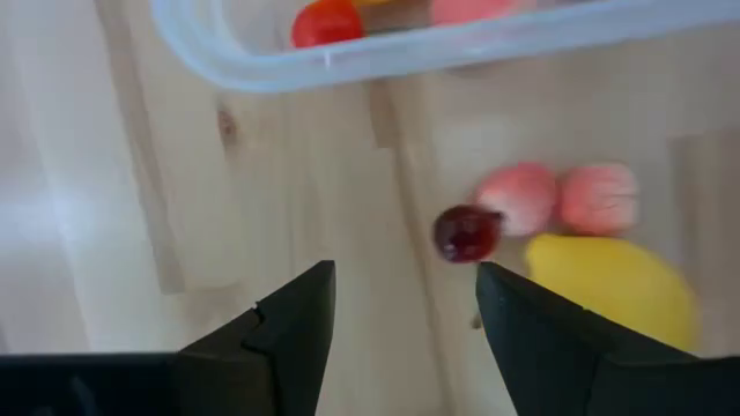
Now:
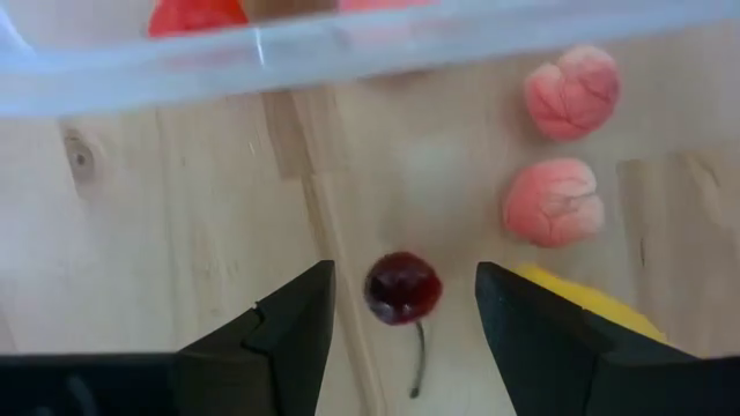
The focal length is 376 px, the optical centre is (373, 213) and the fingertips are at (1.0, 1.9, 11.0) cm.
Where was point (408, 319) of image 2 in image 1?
[470, 258]
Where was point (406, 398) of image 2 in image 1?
[468, 327]
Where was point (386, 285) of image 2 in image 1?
[449, 231]
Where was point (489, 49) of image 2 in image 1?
[551, 46]
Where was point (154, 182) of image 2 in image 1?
[280, 148]
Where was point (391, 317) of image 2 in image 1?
[454, 255]
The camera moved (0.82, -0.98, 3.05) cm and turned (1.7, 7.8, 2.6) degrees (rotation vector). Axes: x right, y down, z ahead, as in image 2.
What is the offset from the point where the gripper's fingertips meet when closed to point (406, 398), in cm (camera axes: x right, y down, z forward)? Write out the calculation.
Same point in image 1: (468, 327)
Lens distortion: small
With the camera's turn undone = (468, 327) rotated by (-1.7, -7.8, -2.6) degrees = (421, 333)
Disparity in y = 333 - 398 = -65 px
Pixels from centre = 333 - 213 = 120 px
Depth = (focal length * move down - pixels from centre * move ahead) / disparity = (376 * (-0.98) - 120 * 3.05) / (-65) = (-368.48 - 366) / (-65) = -734.48 / (-65) = 11.3 cm
Right of the camera = (x - centre x) * depth / focal length = (406 - 373) * 11.3 / 376 = 1.0 cm
Down from the camera = (y - centre y) * depth / focal length = (398 - 213) * 11.3 / 376 = 5.6 cm
Offset = (right, down, depth) - fingertips = (1.0, 5.6, 11.3) - (1.0, 1.9, 11.0) = (0.0, 3.7, 0.3) cm
Between the fingers? no
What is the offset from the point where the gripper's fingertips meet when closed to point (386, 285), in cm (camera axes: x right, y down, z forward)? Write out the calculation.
Same point in image 1: (449, 231)
Lens distortion: small
With the camera's turn undone = (449, 231) rotated by (-1.7, -7.8, -2.6) degrees = (398, 240)
Disparity in y = 240 - 285 = -45 px
Pixels from centre = 240 - 213 = 27 px
Depth = (focal length * move down - pixels from centre * move ahead) / disparity = (376 * (-0.98) - 27 * 3.05) / (-45) = (-368.48 - 82.35) / (-45) = -450.83 / (-45) = 10.0 cm
Right of the camera = (x - centre x) * depth / focal length = (386 - 373) * 10.0 / 376 = 0.3 cm
Down from the camera = (y - centre y) * depth / focal length = (285 - 213) * 10.0 / 376 = 1.9 cm
Offset = (right, down, depth) - fingertips = (0.3, 1.9, 10.0) - (1.0, 1.9, 11.0) = (-0.7, 0.0, -1.0) cm
Between the fingers? yes
